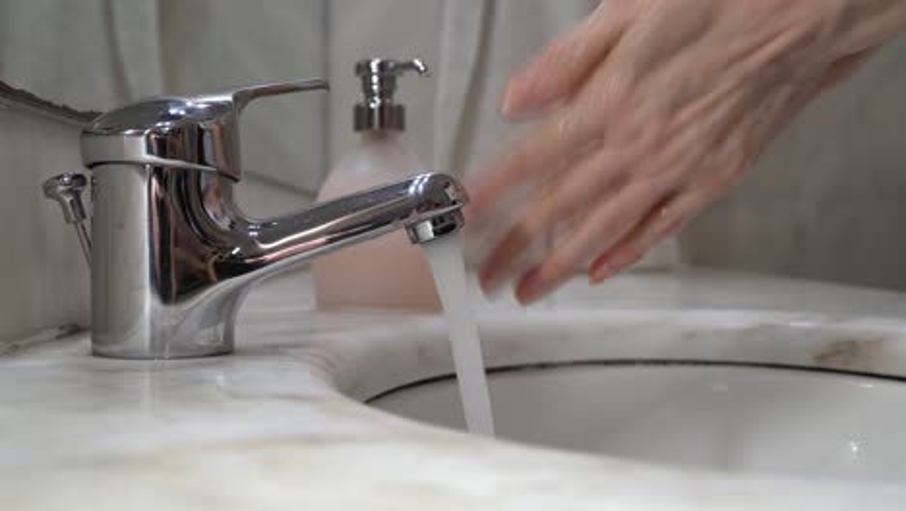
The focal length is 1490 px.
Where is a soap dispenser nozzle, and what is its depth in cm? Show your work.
Location: (382, 93)
Edge pixels: (370, 130), (393, 60)
Span in pixels = √((393 − 370)² + (130 − 60)²) = 74 px
Real span ≈ 4.6 cm
Distance from the camera = focal length × real span ÷ span in pixels = 1490 × 4.6 ÷ 74 = 92.6 cm
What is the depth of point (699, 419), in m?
0.871
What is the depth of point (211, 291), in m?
0.698
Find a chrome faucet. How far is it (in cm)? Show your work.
Location: (202, 227)
Edge pixels: (93, 242), (461, 188)
Span in pixels = √((461 − 93)² + (242 − 188)²) = 372 px
Real span ≈ 17.3 cm
Distance from the camera = focal length × real span ÷ span in pixels = 1490 × 17.3 ÷ 372 = 69.3 cm
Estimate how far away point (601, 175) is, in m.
0.790
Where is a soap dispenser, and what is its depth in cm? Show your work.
Location: (370, 169)
Edge pixels: (372, 308), (382, 59)
Span in pixels = √((382 − 372)² + (308 − 59)²) = 249 px
Real span ≈ 15.6 cm
Distance from the camera = focal length × real span ÷ span in pixels = 1490 × 15.6 ÷ 249 = 93.3 cm
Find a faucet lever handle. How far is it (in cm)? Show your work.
Location: (275, 90)
Edge pixels: (229, 95), (326, 82)
Span in pixels = √((326 − 229)² + (95 − 82)²) = 98 px
Real span ≈ 4.7 cm
Distance from the camera = focal length × real span ÷ span in pixels = 1490 × 4.7 ÷ 98 = 71.5 cm
